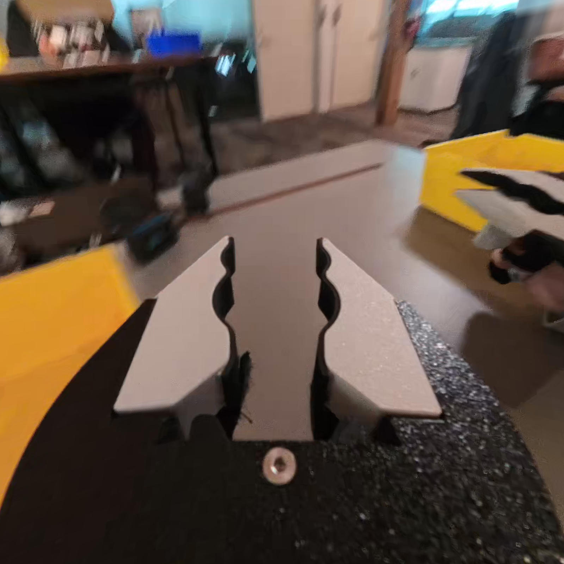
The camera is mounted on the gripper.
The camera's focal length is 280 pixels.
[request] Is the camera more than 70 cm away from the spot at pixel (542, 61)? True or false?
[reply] true
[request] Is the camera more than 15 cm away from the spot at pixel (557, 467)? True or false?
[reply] true
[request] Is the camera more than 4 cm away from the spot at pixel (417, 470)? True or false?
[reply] true
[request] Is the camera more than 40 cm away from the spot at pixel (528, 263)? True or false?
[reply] false
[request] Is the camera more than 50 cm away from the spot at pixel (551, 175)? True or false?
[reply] false
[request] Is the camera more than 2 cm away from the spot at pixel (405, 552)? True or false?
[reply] true
